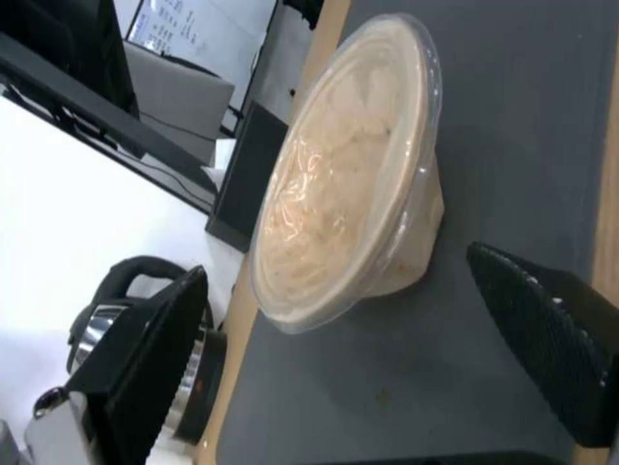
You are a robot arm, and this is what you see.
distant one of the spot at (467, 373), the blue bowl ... blue bowl not found
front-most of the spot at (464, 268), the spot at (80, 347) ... the spot at (464, 268)
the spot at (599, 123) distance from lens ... 4.9 in
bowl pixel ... (345, 174)
